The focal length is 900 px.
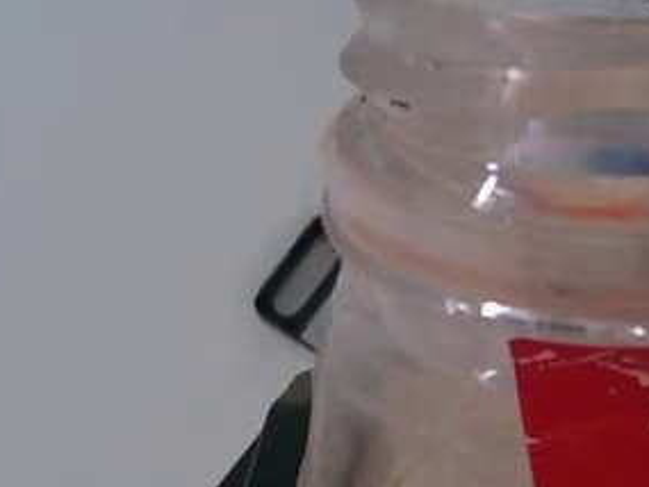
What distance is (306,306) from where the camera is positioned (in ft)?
1.900

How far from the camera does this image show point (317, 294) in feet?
1.904

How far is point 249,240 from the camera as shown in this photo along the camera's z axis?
58.7cm

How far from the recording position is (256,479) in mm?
73
